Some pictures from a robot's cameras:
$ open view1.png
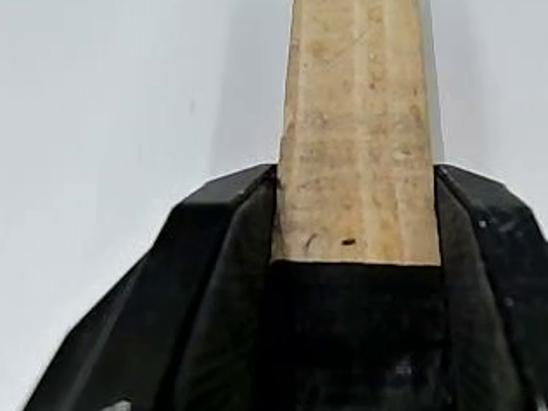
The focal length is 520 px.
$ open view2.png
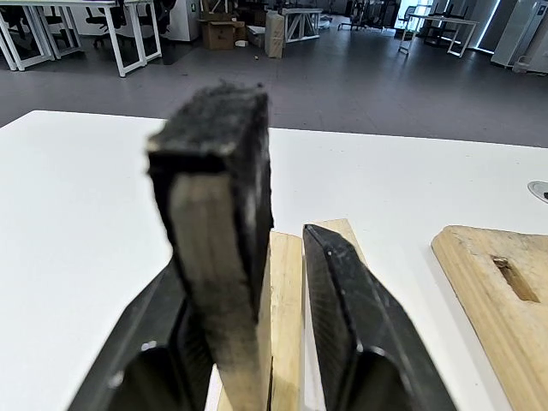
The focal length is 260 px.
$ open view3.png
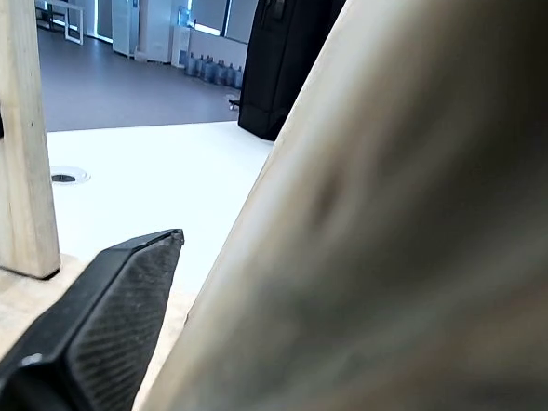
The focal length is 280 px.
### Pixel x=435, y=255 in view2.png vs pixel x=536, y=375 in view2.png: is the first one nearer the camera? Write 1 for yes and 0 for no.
0

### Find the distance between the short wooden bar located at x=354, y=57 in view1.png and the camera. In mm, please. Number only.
114

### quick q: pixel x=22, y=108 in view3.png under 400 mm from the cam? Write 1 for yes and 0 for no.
1

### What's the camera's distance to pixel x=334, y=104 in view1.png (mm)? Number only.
109

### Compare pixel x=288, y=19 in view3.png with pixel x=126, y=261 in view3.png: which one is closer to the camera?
pixel x=126, y=261 in view3.png

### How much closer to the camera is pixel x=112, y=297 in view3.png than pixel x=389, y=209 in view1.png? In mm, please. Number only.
29

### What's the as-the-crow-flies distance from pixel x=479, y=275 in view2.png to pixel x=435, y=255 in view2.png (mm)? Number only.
45

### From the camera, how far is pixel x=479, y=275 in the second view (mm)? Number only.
182

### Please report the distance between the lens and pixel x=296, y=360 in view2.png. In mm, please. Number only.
111

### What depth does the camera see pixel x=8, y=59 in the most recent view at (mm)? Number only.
188

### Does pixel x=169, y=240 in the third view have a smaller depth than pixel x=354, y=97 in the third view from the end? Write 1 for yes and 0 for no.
1

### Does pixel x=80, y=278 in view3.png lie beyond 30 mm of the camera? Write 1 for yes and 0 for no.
1

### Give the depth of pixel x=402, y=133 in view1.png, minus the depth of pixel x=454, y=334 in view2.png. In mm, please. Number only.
-70

